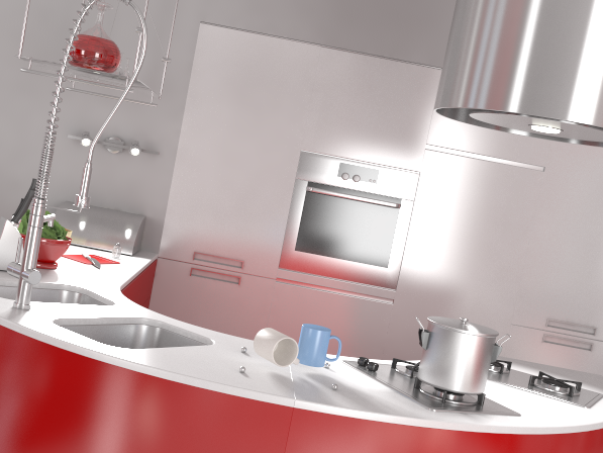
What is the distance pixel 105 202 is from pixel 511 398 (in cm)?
248

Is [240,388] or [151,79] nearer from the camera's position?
[240,388]

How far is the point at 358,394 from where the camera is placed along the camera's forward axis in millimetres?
2243

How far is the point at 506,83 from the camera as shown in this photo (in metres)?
2.36

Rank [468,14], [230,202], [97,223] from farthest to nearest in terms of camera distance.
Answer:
1. [230,202]
2. [97,223]
3. [468,14]

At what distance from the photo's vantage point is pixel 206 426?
2082 mm

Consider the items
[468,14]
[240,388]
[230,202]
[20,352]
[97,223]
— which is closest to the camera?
[240,388]

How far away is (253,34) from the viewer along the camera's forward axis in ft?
14.4

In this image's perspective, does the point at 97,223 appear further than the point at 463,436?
Yes

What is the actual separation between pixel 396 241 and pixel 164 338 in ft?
6.66

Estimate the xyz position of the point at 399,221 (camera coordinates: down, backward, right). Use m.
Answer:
(-0.02, -4.48, 0.48)

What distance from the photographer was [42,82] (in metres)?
4.35

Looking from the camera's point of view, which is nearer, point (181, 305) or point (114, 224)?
point (114, 224)

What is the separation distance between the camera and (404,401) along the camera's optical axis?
227cm

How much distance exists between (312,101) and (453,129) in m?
0.70

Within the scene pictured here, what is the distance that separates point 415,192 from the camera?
4474 millimetres

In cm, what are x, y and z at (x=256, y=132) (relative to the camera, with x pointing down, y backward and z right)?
(-46, -442, -22)

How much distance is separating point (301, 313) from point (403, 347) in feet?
1.77

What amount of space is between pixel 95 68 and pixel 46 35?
1116mm

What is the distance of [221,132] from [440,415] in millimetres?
2498

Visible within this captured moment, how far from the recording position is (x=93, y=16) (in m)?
4.34

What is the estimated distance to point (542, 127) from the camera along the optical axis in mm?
2596

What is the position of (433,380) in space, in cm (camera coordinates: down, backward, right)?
(40, -234, 34)
